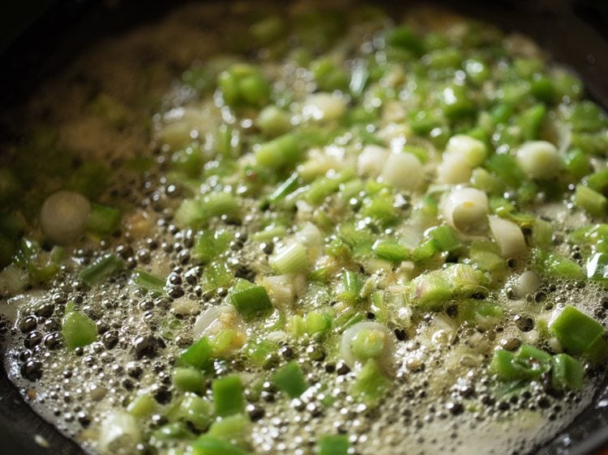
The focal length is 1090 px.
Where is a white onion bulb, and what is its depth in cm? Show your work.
Pixel: (364, 327)
Edge pixels: (341, 338), (394, 349)
Span in the image = sqrt((394 - 341)**2 + (349 - 338)**2) = 54 px
Actual span ~ 1.1 cm
Distance from the camera = focal length * actual span / span in the image = 1090 * 1.1 / 54 = 22.2 cm
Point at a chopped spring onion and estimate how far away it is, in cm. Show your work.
Pixel: (539, 159)
Edge pixels: (517, 150), (560, 168)
Span in the image = sqrt((560 - 517)**2 + (168 - 150)**2) = 47 px
Actual span ~ 1.1 cm
Distance from the camera = focal length * actual span / span in the image = 1090 * 1.1 / 47 = 25.5 cm
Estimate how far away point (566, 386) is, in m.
0.22
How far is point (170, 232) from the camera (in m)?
0.25
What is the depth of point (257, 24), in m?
0.30
